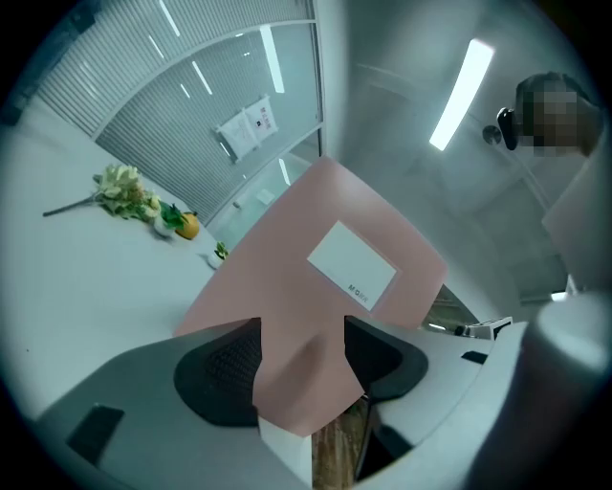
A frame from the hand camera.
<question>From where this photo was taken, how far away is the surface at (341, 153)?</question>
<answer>2.27 m</answer>
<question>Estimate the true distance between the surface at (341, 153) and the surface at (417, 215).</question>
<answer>1.75 m</answer>
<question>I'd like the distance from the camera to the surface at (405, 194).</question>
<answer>2.29 m</answer>
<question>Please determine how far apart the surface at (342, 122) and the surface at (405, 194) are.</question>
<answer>1.69 m</answer>
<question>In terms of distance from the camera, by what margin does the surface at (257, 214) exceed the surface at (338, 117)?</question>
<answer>0.71 m</answer>
